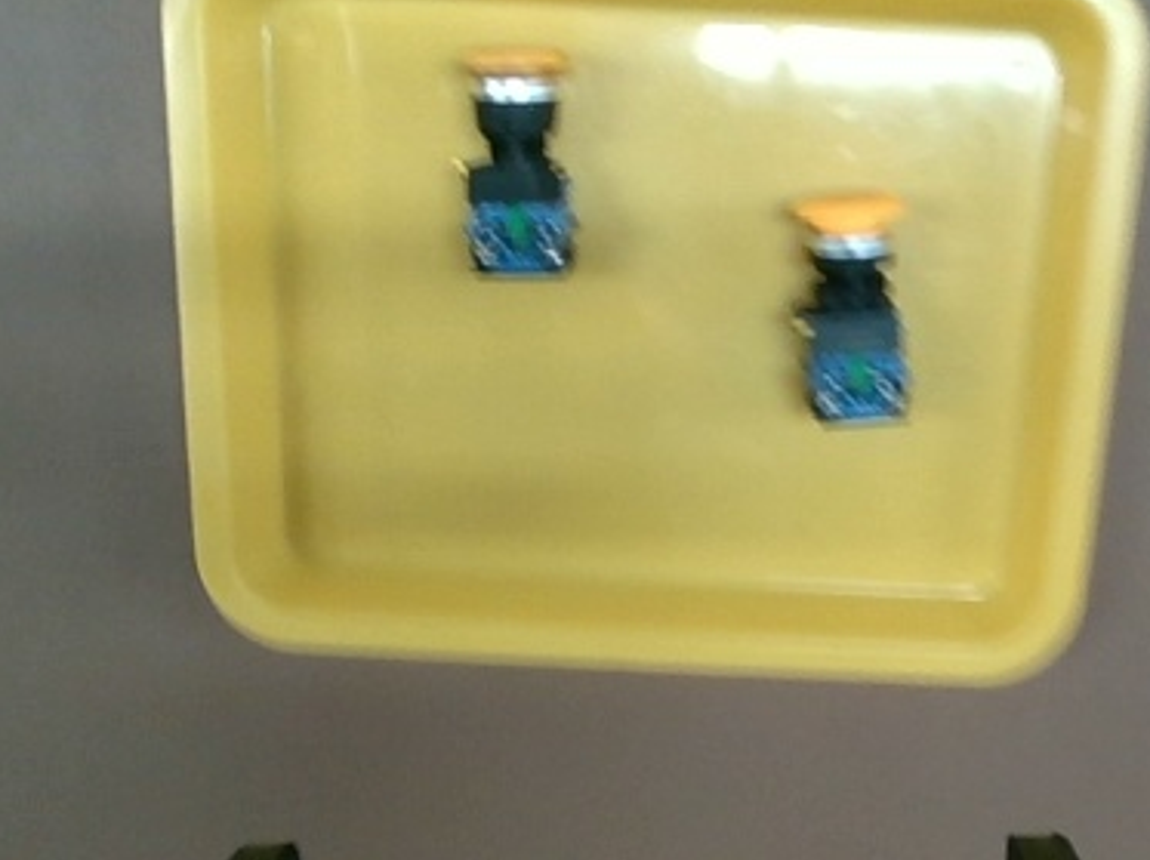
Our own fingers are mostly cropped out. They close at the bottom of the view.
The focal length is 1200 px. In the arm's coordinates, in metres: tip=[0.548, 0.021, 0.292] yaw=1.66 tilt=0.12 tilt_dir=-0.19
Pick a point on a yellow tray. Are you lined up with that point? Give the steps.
Yellow tray: pixel (581, 466)
Going straight down, the gripper lands at: (724, 398)
Error right in the image ~ -0.056 m
Error up in the image ~ -0.027 m
Image right, in the arm's axes = (cos(yaw), sin(yaw)) = (cos(1.66), sin(1.66)) = (-0.089, 0.996)
Image up, in the arm's axes = (-sin(yaw), cos(yaw)) = (-0.996, -0.089)
Move = error right * image right + error up * image up = -0.056 * (-0.089, 0.996) + (-0.027) * (-0.996, -0.089) = (0.032, -0.053) m
Target = tip + move = (0.548, 0.021) + (0.032, -0.053) = (0.580, -0.032) m
Distance to move = sqrt(0.032**2 + (-0.053)**2) = 0.062 m
Lined up (within 0.02 m)? 0.062 >= 0.02, so no
